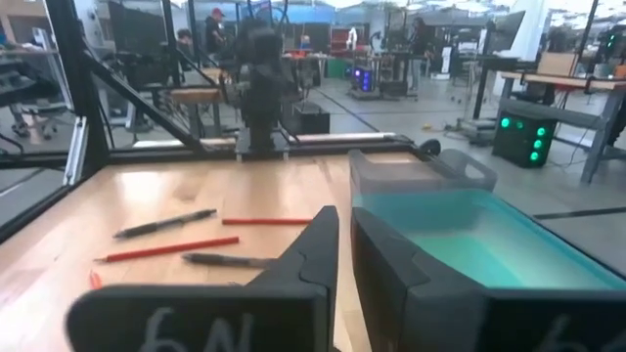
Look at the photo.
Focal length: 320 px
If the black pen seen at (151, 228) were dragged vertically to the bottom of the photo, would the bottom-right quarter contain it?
No
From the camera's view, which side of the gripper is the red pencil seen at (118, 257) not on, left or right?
Right
